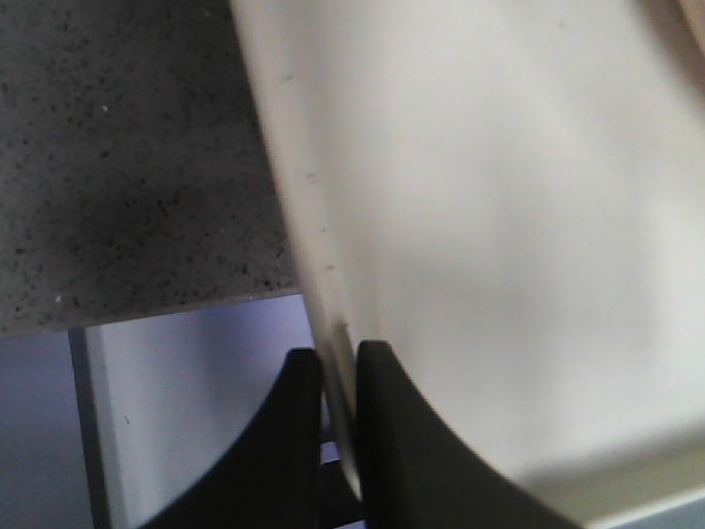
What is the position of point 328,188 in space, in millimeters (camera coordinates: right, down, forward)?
(-6, -18, 135)

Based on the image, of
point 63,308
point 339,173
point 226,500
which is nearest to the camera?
point 226,500

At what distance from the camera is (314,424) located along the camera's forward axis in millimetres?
88

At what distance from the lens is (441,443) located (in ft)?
0.27

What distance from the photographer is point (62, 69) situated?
21.7 centimetres

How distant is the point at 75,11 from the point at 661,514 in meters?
0.25

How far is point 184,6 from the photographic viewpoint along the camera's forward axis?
0.22 meters

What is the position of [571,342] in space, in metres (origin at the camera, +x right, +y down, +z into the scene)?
(0.050, 0.018, 0.139)

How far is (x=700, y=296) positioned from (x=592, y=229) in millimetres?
33

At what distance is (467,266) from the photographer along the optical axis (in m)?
0.14

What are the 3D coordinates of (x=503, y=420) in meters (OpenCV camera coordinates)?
(0.035, 0.036, 0.140)

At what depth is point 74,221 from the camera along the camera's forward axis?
21.6 centimetres

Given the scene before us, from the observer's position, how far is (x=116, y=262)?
0.22 m

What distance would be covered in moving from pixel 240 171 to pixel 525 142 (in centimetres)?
12.2

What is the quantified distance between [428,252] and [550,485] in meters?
0.06

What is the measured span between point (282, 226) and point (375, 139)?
9.9cm

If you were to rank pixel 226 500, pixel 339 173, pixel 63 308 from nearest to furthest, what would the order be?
1. pixel 226 500
2. pixel 339 173
3. pixel 63 308

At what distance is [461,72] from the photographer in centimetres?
13.4

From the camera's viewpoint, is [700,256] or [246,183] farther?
[246,183]

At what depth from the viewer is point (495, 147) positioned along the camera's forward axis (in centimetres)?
13.6

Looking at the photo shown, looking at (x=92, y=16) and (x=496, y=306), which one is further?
(x=92, y=16)

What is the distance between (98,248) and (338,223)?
0.398 feet

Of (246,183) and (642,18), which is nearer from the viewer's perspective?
(642,18)
